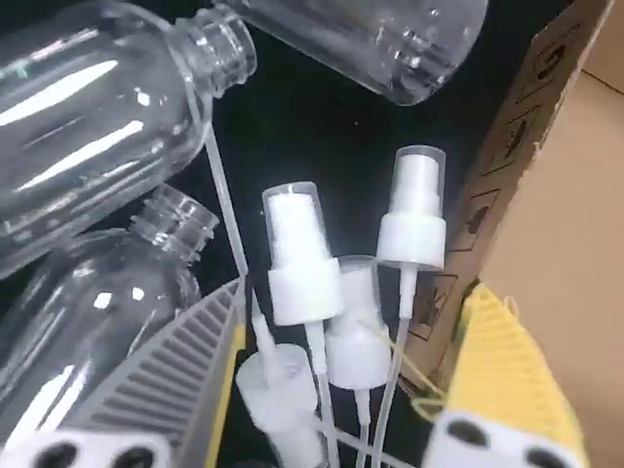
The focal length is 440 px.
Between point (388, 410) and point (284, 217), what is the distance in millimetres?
94

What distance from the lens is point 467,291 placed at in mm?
133

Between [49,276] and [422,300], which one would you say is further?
[422,300]

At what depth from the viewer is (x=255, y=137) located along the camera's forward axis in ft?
0.490

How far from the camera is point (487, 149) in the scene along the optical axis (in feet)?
0.575

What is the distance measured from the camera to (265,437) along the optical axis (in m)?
0.160

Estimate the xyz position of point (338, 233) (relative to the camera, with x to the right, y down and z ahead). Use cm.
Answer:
(1.4, 0.2, 16.3)

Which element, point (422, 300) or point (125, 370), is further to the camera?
point (422, 300)

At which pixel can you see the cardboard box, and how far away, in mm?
[565,214], 203 mm

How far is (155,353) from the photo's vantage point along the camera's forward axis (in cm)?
9.3

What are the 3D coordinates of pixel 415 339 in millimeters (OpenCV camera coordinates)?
(39, 38, 151)

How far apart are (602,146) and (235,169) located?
0.562 ft

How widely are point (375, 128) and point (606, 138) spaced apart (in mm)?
120

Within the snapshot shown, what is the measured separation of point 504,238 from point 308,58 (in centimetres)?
11.3

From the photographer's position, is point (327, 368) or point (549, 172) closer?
point (327, 368)

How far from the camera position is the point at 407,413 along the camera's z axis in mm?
180

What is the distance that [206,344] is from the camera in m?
0.101

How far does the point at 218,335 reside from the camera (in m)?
0.105
